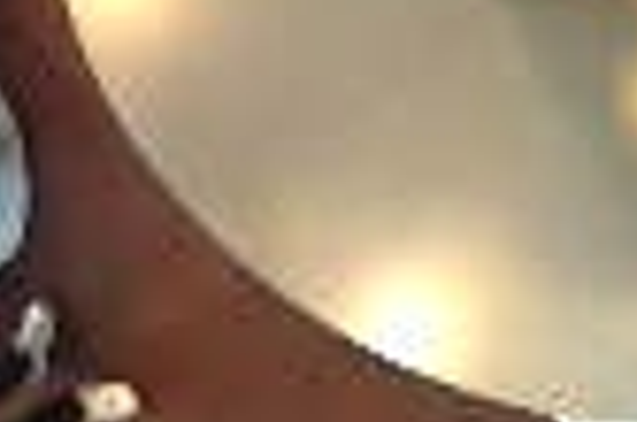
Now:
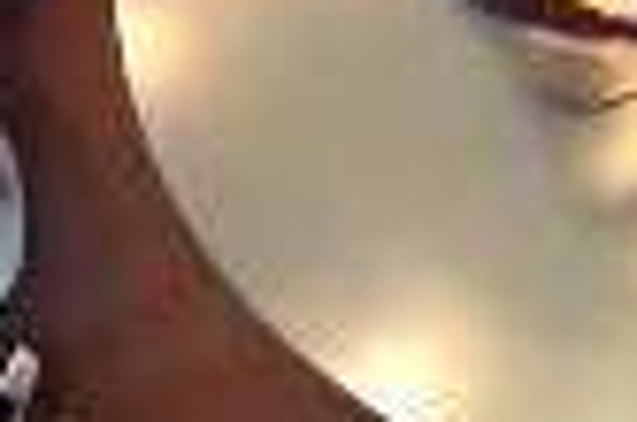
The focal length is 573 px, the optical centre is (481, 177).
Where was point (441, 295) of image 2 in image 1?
[438, 230]
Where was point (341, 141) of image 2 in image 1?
[312, 62]
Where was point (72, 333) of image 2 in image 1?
[85, 284]
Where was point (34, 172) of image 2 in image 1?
[32, 125]
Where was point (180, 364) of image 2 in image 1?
[195, 307]
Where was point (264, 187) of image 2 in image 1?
[234, 120]
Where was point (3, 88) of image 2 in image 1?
out of view
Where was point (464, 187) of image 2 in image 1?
[450, 105]
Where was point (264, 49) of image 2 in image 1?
out of view
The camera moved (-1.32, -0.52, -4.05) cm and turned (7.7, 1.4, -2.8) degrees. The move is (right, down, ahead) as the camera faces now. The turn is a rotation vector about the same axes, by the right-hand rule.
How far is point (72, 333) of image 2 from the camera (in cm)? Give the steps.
Same point in image 1: (85, 284)
Lens distortion: too large to triangulate
Depth by eye ≈ 133.6 cm
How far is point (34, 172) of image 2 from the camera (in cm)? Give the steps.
Same point in image 1: (32, 125)
Lens distortion: too large to triangulate
Depth by eye ≈ 133.9 cm
